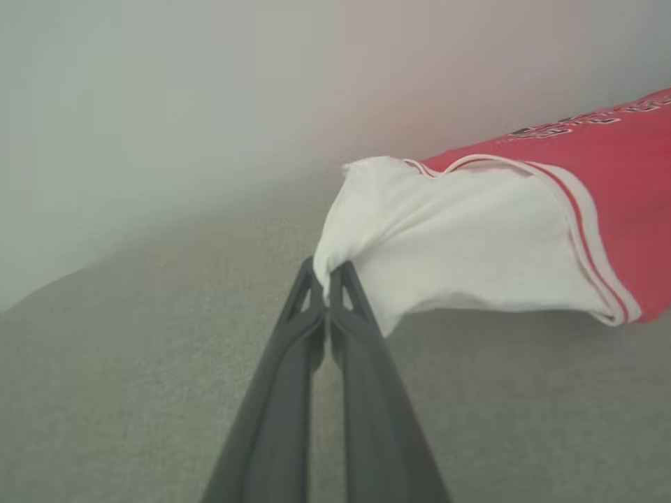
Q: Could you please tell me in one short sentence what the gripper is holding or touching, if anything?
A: The gripper is pinching the white part of a piece of fabric.
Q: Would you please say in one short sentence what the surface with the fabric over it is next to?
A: The grey surface is next to a pale, plain background that looks like a wall.
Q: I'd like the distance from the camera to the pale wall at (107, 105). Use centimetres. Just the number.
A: 36.2
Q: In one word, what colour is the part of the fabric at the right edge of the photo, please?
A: Red
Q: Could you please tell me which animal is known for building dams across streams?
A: The beaver
